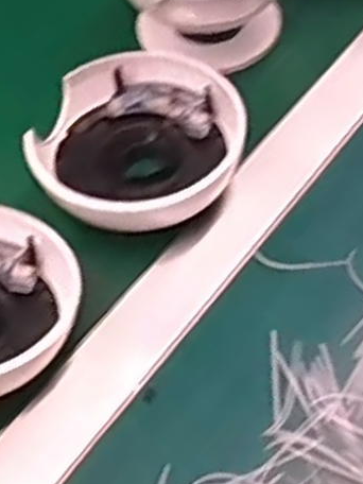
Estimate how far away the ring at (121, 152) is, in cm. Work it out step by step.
Edges: (21, 138), (246, 138)
Actual span: about 12.7 cm
Span in the image = 246 - 21 = 225 px
Focal length: about 840 px
Depth = focal length * actual span / span in the image = 840 * 12.7 / 225 = 47.4 cm
